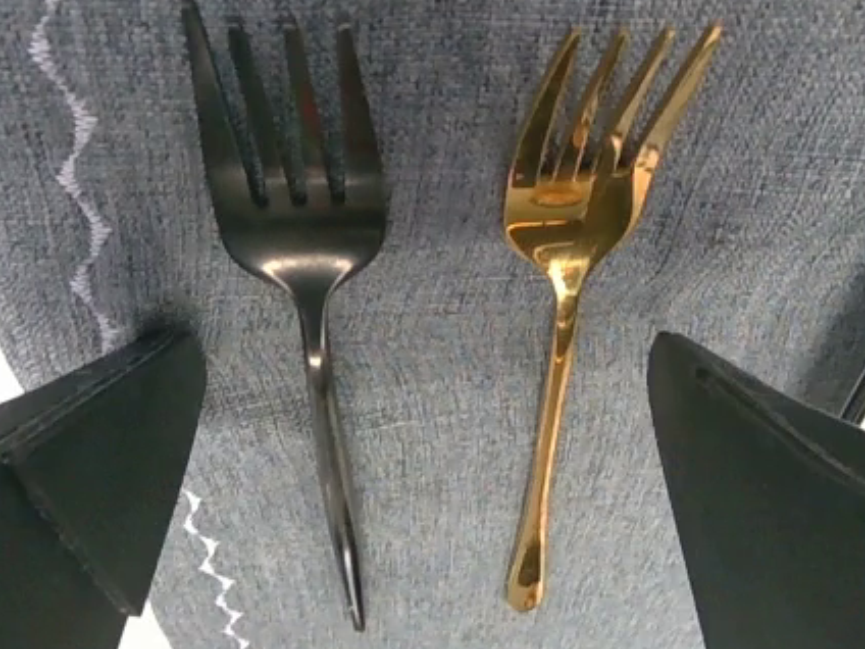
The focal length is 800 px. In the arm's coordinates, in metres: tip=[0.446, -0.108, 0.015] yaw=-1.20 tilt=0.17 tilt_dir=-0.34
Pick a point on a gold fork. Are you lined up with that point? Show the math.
Gold fork: pixel (572, 205)
Going straight down, the gripper lands at: (417, 329)
Error right in the image ≈ 0.026 m
Error up in the image ≈ 0.030 m
Image right, in the arm's axes = (cos(yaw), sin(yaw)) = (cos(-1.20), sin(-1.20)) = (0.362, -0.932)
Image up, in the arm's axes = (-sin(yaw), cos(yaw)) = (0.932, 0.362)
Move = error right × image right + error up × image up = 0.026 × (0.362, -0.932) + 0.030 × (0.932, 0.362) = (0.037, -0.013) m
New position = tip + move = (0.446, -0.108) + (0.037, -0.013) = (0.483, -0.121) m
Distance to move = √(0.037² + (-0.013)²) = 0.039 m
Lined up (within 0.02 m)? 0.039 ≥ 0.02, so no
